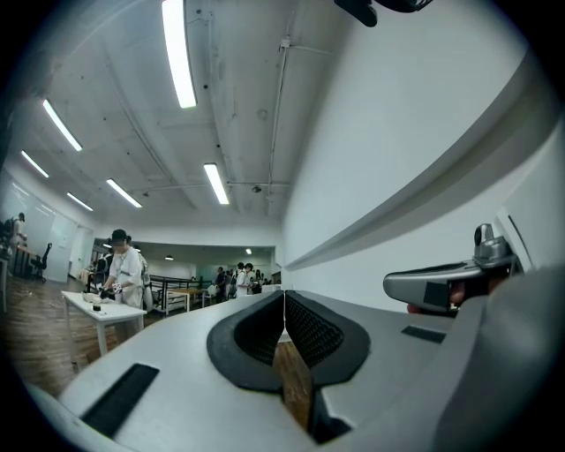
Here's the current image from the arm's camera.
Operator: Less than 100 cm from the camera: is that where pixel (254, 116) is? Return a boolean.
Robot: false
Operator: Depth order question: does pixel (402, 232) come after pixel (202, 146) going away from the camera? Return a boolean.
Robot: false
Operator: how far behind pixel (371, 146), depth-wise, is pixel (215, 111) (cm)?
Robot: 74
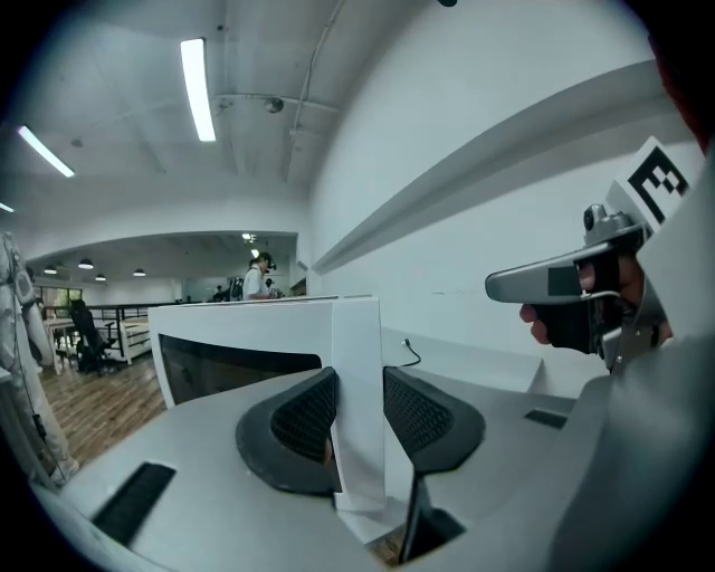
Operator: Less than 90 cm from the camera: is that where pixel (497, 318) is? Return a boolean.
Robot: true
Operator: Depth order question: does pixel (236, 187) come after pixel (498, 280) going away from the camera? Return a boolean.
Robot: true
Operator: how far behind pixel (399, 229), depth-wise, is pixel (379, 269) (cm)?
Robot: 22
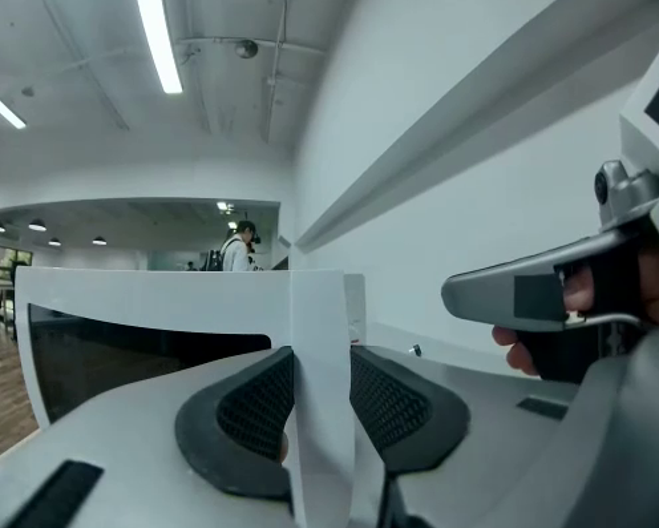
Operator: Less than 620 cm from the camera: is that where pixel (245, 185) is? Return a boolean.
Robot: true
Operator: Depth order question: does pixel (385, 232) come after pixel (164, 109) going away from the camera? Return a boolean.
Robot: false
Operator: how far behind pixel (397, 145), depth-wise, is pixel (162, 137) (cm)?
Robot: 150
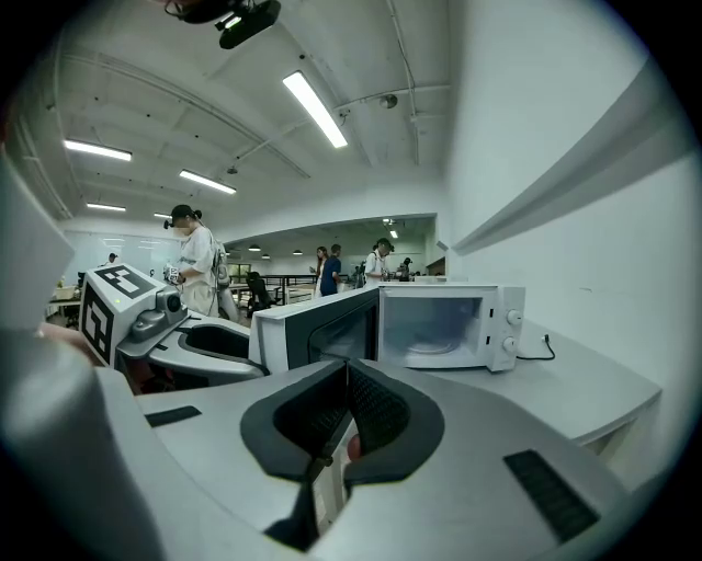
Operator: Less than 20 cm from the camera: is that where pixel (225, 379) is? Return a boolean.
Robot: true
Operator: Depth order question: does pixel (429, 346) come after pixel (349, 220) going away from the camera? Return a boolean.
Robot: false
